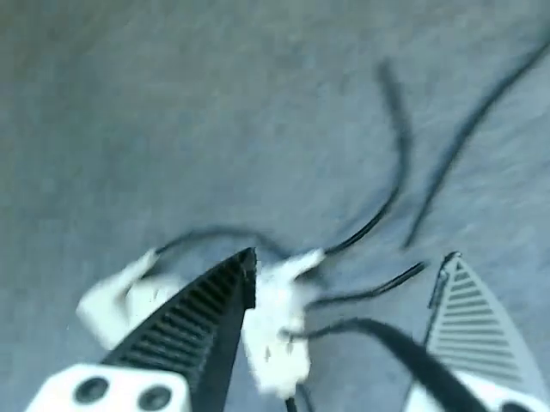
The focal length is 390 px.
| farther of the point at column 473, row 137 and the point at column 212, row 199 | point at column 212, row 199 |
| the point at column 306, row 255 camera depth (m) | 0.228 |
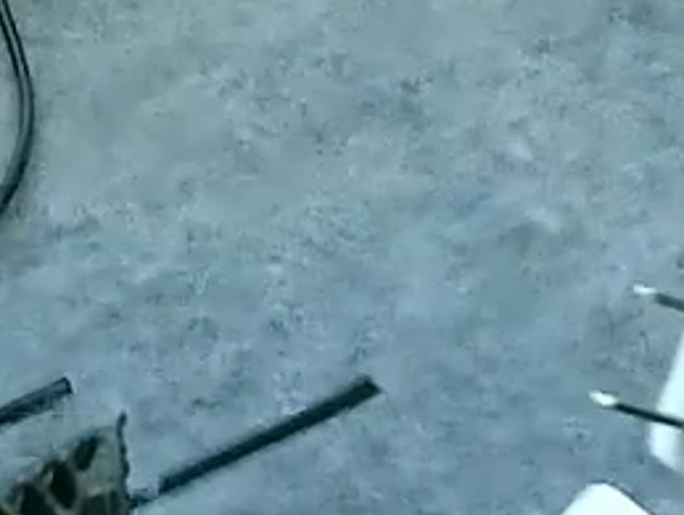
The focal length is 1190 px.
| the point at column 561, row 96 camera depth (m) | 0.245 |
